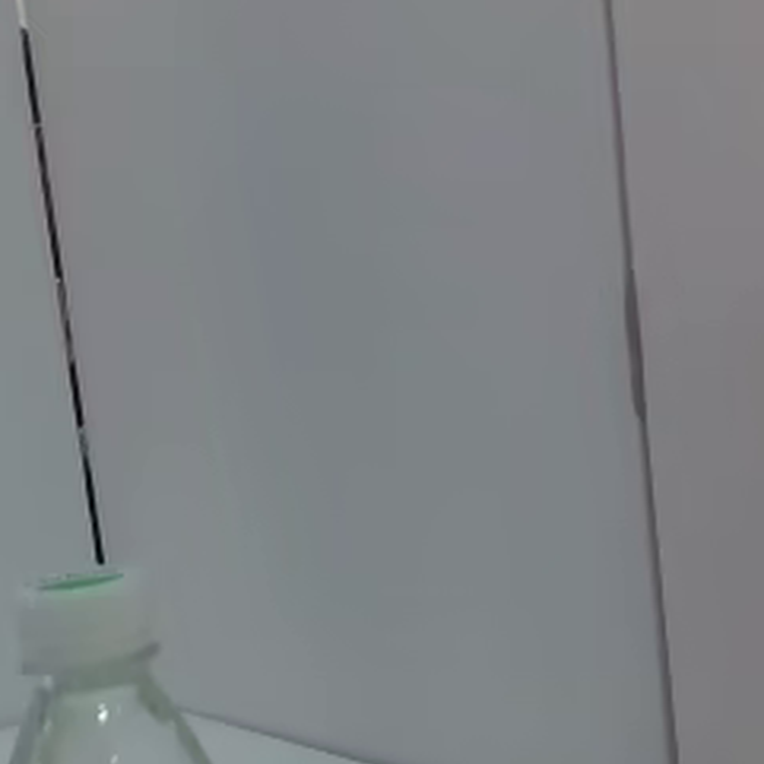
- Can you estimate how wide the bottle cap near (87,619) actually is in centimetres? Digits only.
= 2.9
